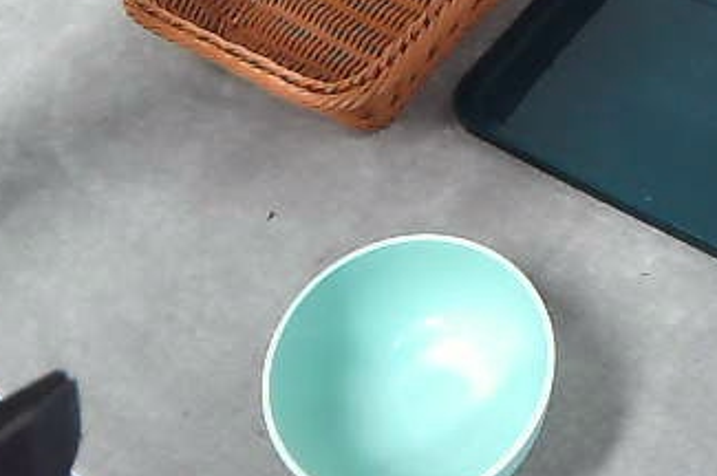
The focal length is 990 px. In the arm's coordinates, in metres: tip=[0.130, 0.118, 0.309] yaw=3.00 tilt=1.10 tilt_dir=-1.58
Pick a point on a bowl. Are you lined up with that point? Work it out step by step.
Bowl: pixel (407, 375)
Where the gripper would land, going straight down: below the image
Offset right in the image ≈ -0.083 m
Offset up in the image ≈ 0.159 m
Image right, in the arm's axes = (cos(yaw), sin(yaw)) = (cos(3.00), sin(3.00)) = (-0.990, 0.141)
Image up, in the arm's axes = (-sin(yaw), cos(yaw)) = (-0.141, -0.990)
Move = offset right × image right + offset up × image up = -0.083 × (-0.990, 0.141) + 0.159 × (-0.141, -0.990) = (0.060, -0.169) m
Target = tip + move = (0.130, 0.118) + (0.060, -0.169) = (0.190, -0.051) m
Distance to move = √(0.060² + (-0.169)²) = 0.179 m
Lined up (within 0.02 m)? 0.179 ≥ 0.02, so no
